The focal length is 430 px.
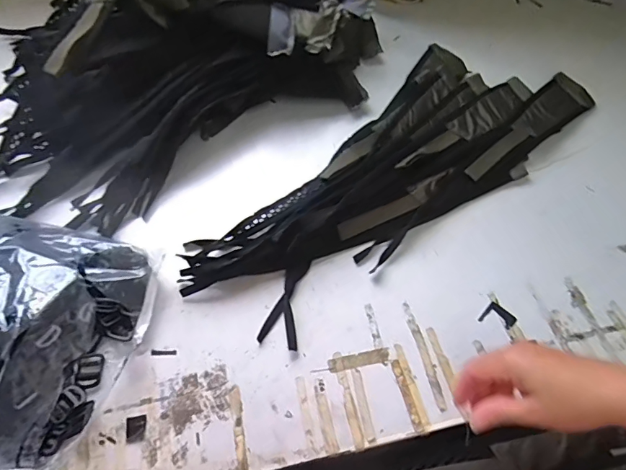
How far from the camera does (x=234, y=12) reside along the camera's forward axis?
1.915 feet

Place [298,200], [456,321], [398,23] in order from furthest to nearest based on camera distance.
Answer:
[398,23], [298,200], [456,321]

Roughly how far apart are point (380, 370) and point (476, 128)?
0.383 m

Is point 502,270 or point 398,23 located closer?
point 502,270

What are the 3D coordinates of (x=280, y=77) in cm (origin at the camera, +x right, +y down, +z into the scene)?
(-5.0, -24.0, 66.3)

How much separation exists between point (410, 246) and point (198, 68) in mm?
368

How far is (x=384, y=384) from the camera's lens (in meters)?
0.468

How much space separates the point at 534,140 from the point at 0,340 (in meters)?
0.686

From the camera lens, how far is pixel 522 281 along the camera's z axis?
0.535 metres

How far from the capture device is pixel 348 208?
1.777ft

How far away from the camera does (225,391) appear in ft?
1.509

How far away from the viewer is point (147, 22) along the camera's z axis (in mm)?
592

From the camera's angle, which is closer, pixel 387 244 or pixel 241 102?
pixel 387 244

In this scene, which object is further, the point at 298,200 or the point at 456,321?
the point at 298,200

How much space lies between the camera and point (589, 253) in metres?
0.563

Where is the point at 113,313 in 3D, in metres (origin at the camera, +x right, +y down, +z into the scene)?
(-0.217, 0.086, 0.473)

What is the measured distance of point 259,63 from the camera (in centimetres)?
59.1

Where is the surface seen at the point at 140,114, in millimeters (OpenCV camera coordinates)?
(-238, -166, 601)

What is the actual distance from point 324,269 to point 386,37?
1.504ft

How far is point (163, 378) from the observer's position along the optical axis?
1.522ft

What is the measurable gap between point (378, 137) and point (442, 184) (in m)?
0.109

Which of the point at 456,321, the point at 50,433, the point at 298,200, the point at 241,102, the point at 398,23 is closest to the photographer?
the point at 50,433

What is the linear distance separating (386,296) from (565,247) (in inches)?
10.22
